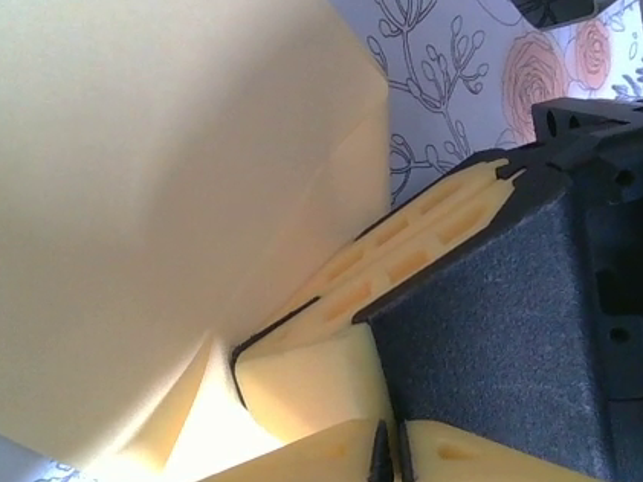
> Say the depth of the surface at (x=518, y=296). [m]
0.086 metres.
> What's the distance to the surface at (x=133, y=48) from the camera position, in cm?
10.3 centimetres or so.
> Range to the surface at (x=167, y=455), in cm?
Around 11.3 centimetres.
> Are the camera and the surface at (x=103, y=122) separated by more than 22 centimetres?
No.
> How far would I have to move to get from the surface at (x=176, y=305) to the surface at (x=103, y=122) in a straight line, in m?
My estimate is 0.034 metres.
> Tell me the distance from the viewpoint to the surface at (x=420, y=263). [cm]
About 9.5 centimetres from the camera.
